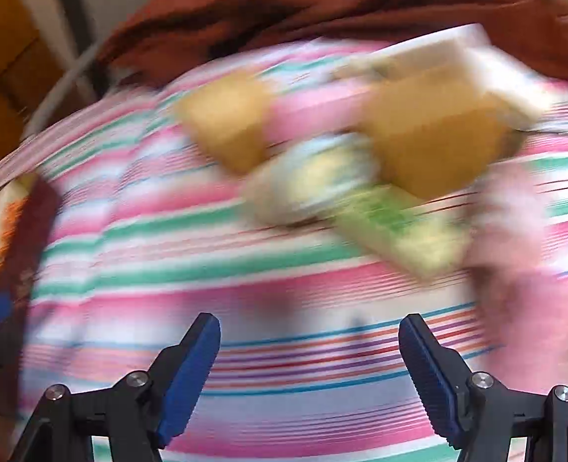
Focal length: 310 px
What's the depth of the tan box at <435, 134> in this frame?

Approximately 150 mm.

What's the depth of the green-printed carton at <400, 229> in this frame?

Approximately 162 mm.

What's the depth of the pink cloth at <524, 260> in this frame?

Approximately 134 mm.

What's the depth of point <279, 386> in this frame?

Approximately 159 mm.

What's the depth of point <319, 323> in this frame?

Approximately 174 mm.

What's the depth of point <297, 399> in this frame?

Approximately 154 mm.

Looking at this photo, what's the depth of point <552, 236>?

Approximately 164 mm.

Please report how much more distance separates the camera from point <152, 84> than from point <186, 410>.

Approximately 292 mm.

